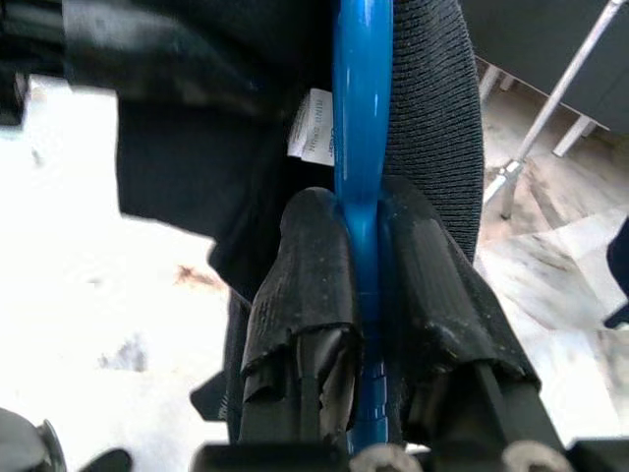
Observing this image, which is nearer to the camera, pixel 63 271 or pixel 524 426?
pixel 524 426

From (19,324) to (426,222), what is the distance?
105.3 cm

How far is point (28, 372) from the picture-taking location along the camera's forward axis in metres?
0.80

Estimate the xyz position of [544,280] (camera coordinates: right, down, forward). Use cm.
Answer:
(63.6, 14.0, 108.9)

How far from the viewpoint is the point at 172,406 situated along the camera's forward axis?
786mm

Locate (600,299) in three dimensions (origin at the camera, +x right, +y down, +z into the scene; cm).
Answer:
(77.4, 18.8, 106.8)

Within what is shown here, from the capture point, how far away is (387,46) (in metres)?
0.07

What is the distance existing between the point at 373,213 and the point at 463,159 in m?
0.04

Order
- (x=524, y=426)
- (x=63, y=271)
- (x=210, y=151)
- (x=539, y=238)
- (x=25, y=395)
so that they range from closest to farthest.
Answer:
(x=524, y=426)
(x=210, y=151)
(x=25, y=395)
(x=63, y=271)
(x=539, y=238)

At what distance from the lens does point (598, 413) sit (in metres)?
0.87

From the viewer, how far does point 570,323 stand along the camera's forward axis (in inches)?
39.71

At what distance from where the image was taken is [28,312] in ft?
2.88

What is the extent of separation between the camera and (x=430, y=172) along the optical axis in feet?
0.35

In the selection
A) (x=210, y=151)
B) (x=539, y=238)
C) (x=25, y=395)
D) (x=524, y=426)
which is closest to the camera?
(x=524, y=426)

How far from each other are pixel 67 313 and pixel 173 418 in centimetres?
35.4

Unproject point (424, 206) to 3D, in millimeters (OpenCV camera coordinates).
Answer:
(21, -5, 76)

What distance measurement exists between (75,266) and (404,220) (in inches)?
42.48

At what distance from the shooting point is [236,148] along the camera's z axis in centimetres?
12.2

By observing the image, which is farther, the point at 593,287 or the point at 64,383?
the point at 593,287

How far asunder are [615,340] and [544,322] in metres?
0.18

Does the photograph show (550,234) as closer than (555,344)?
No

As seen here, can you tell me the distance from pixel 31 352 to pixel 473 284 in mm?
1010

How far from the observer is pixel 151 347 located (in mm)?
855
